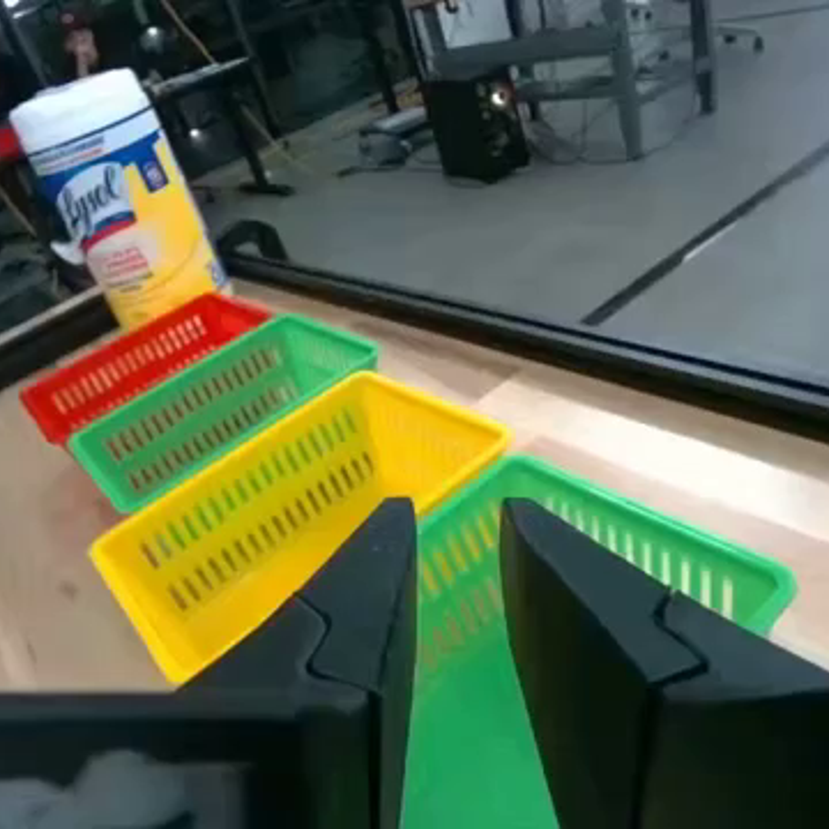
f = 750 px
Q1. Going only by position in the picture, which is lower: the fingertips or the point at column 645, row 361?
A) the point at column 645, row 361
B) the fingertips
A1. B

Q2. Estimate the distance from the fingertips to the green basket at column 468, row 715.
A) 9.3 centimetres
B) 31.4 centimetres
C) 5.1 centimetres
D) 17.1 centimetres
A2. D

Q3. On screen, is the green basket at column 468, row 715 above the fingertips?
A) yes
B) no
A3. B

